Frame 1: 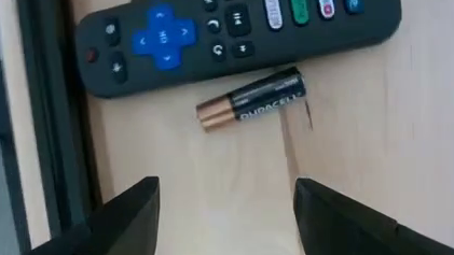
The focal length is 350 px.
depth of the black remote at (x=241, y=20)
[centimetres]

14.5

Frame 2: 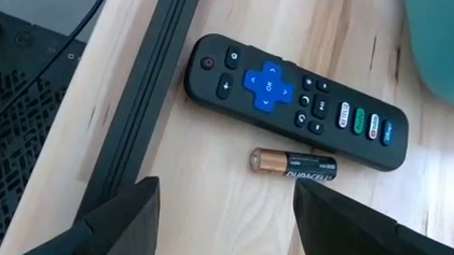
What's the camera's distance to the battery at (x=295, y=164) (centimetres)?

19.3

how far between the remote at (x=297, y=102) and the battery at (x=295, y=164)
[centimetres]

3.3

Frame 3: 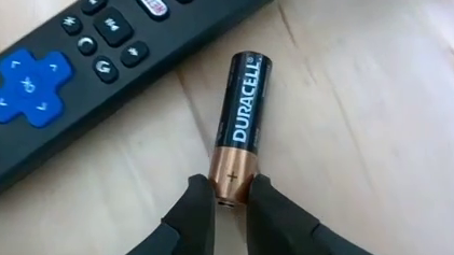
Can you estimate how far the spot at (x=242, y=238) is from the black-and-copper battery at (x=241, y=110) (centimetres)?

3.8

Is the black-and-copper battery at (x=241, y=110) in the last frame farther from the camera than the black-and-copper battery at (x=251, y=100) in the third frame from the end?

no

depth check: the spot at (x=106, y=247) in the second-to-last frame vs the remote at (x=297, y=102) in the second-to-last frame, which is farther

remote at (x=297, y=102) in the second-to-last frame

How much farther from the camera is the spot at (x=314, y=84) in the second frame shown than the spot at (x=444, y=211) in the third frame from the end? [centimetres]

4.1

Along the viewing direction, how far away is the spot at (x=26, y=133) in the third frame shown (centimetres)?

9.6

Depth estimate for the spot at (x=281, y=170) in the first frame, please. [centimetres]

16.4

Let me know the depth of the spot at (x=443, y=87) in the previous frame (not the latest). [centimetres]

22.4

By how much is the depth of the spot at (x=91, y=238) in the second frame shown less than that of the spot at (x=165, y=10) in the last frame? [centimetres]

3.9

